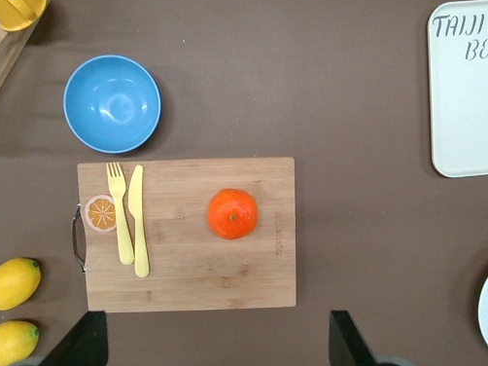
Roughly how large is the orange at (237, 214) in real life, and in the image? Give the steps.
Physical size ≈ 7.0 cm
Edge pixels: (208, 214), (258, 214)
Apparent size = 258 − 208 = 50 px
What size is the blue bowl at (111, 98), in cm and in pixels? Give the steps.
Physical size ≈ 13.6 cm
Edge pixels: (77, 68), (147, 139)
Apparent size = √((147 − 77)² + (139 − 68)²) = 100 px
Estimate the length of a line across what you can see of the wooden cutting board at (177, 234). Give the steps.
Physical size ≈ 32.2 cm
Edge pixels: (86, 237), (295, 232)
Apparent size = √((295 − 86)² + (237 − 232)²) = 209 px
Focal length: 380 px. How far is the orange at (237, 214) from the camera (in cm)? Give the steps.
Distance from the camera = focal length × physical size / apparent size = 380 × 7.0 / 50 = 53.2 cm
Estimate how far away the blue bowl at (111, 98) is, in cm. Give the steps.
Distance from the camera = focal length × physical size / apparent size = 380 × 13.6 / 100 = 51.7 cm
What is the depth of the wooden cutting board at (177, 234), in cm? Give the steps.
Distance from the camera = focal length × physical size / apparent size = 380 × 32.2 / 209 = 58.5 cm
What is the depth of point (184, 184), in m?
0.573
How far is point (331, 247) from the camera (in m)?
0.603
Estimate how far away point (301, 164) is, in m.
0.589
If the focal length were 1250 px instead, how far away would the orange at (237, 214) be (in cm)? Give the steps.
Distance from the camera = focal length × physical size / apparent size = 1250 × 7.0 / 50 = 175.0 cm
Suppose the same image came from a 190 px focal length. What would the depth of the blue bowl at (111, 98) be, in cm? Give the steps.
Distance from the camera = focal length × physical size / apparent size = 190 × 13.6 / 100 = 25.8 cm
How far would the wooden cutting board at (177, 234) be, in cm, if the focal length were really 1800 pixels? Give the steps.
Distance from the camera = focal length × physical size / apparent size = 1800 × 32.2 / 209 = 277.3 cm
